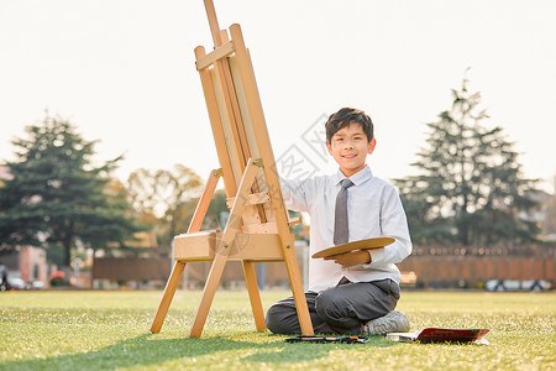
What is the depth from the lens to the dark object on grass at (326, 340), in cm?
306.2
